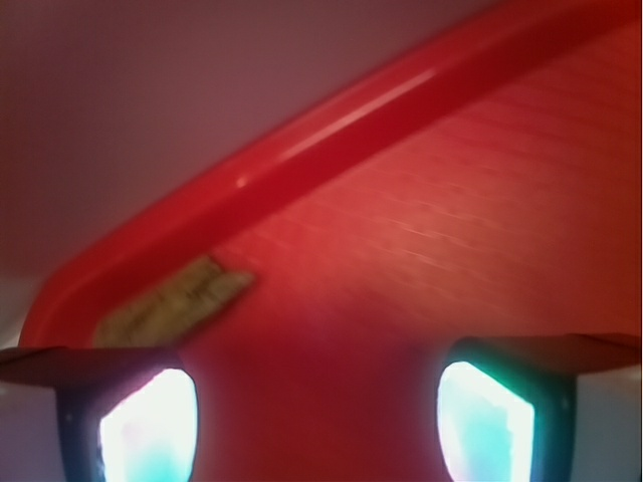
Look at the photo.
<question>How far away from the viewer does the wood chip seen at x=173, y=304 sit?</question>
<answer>Along the camera's viewing axis, the wood chip seen at x=173, y=304 is 111 millimetres out.</answer>
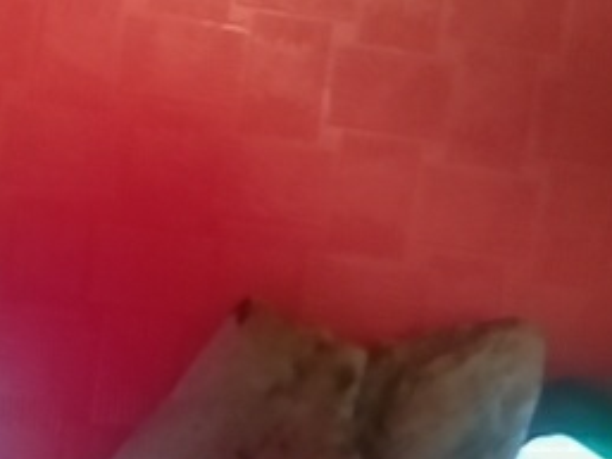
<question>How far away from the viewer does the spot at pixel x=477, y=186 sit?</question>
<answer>Along the camera's viewing axis, the spot at pixel x=477, y=186 is 88 millimetres out.</answer>
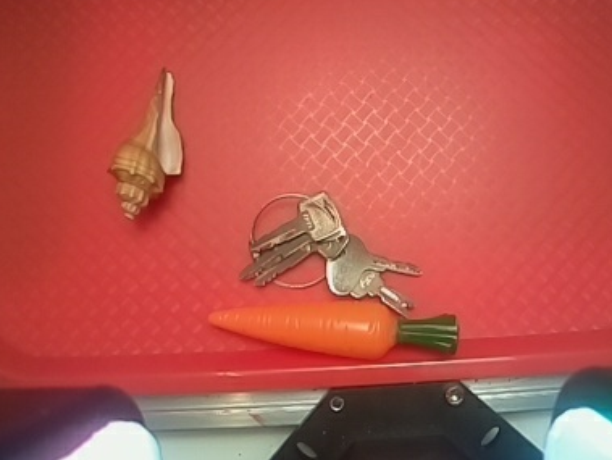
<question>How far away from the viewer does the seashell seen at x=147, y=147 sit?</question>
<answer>Along the camera's viewing axis, the seashell seen at x=147, y=147 is 276 millimetres out.</answer>
